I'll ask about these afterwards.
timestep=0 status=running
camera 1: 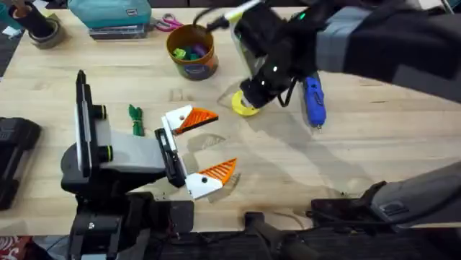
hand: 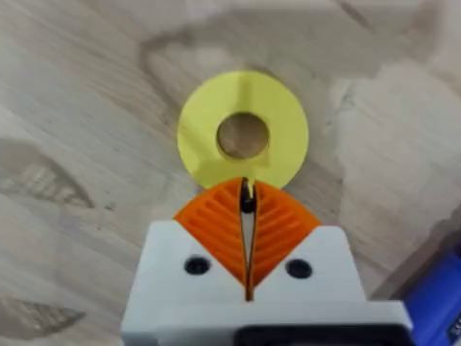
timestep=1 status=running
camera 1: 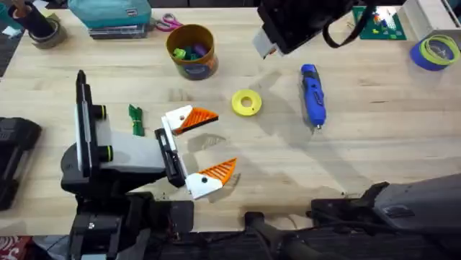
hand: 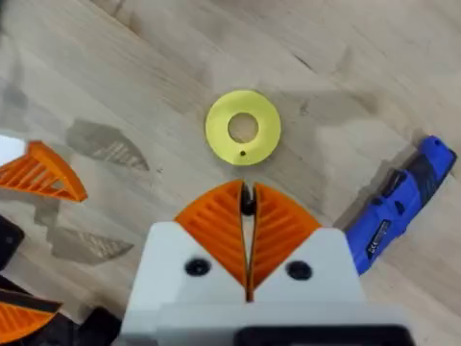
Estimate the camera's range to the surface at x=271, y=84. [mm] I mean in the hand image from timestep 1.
416 mm.
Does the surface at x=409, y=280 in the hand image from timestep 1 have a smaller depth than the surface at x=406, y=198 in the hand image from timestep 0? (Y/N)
N.
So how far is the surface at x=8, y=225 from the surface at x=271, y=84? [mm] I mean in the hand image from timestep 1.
372 mm.
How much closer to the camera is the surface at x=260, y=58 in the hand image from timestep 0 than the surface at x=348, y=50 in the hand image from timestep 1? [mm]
178 mm.
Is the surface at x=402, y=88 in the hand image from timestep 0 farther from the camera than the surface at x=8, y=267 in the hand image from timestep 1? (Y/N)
N.
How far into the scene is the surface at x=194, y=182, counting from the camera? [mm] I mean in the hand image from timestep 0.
261 mm.
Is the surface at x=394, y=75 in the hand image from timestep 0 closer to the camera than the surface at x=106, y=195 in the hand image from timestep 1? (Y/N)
Y.
